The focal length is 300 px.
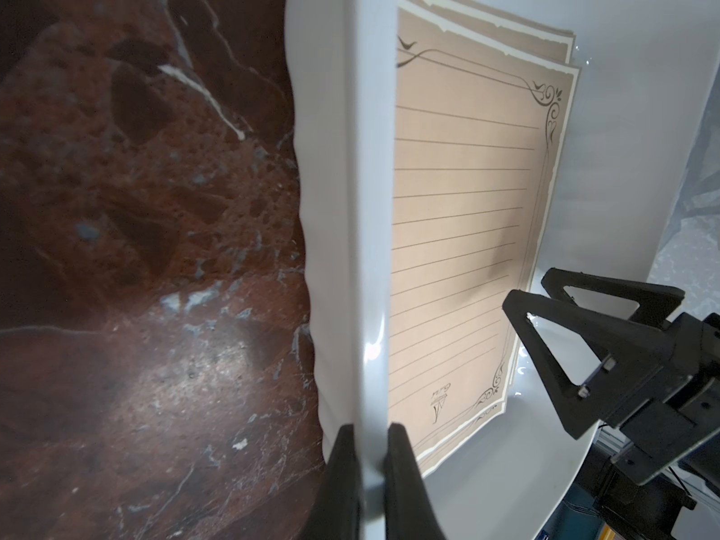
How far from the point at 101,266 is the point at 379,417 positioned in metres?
0.092

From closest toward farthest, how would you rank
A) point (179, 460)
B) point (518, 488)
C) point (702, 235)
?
point (179, 460) < point (518, 488) < point (702, 235)

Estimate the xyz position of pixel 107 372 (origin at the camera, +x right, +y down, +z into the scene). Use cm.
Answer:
(-8.3, 3.2, 10.4)

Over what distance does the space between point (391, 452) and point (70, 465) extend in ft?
0.357

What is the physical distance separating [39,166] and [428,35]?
0.453 ft

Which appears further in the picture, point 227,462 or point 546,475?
point 546,475

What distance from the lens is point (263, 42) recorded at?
101mm

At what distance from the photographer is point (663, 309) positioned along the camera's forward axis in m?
0.187

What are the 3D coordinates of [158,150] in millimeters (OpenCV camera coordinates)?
(-61, -34, 94)

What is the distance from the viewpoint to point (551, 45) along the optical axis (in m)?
0.172

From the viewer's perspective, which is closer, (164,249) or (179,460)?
(164,249)

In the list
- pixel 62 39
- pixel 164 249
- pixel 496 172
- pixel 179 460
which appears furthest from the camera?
pixel 496 172

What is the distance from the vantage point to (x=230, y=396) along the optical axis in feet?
0.429

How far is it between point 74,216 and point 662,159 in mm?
285

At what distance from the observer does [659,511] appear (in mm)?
343

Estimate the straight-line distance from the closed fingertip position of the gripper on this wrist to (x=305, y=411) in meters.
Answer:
0.071

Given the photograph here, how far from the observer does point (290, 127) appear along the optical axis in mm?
113

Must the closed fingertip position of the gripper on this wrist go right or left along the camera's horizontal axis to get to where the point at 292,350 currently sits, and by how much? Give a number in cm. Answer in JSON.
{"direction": "left", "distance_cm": 3.5}

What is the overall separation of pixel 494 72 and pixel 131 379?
20.3cm

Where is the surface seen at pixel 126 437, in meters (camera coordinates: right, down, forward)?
(-0.084, 0.056, 0.113)

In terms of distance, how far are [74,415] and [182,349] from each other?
0.111 ft

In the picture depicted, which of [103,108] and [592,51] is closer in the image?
[103,108]

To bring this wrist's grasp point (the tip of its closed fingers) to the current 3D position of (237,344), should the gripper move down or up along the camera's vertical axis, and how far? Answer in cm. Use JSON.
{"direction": "up", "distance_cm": 2.2}

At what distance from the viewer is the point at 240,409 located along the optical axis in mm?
135

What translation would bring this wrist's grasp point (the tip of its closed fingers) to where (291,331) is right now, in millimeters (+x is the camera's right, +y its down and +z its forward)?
(-35, -24, 43)

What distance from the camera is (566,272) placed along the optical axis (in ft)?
0.721

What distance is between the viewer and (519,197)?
20.1cm
